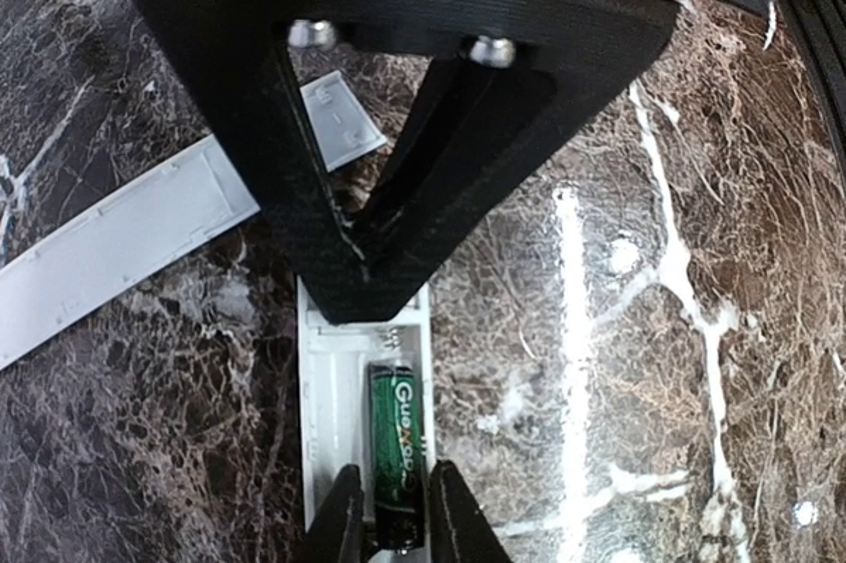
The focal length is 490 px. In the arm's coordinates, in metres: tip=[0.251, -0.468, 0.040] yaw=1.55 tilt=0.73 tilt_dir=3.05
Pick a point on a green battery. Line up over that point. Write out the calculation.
Green battery: at (394, 397)
Going straight down, the gripper lands at: (393, 463)
Offset right in the picture ~ 0.000 m
Offset up in the picture ~ 0.019 m
Picture right, in the arm's axes = (cos(yaw), sin(yaw)) = (cos(1.55), sin(1.55)) = (0.021, 1.000)
Picture up, in the arm's axes = (-sin(yaw), cos(yaw)) = (-1.000, 0.021)
Move = offset right * picture right + offset up * picture up = 0.000 * (0.021, 1.000) + 0.019 * (-1.000, 0.021) = (-0.019, 0.000) m
Goal = tip + move = (0.251, -0.468) + (-0.019, 0.000) = (0.232, -0.468) m
Length of the move = sqrt((-0.019)**2 + 0.000**2) = 0.019 m
Lined up before moving (within 0.02 m)? 0.019 < 0.02, so yes
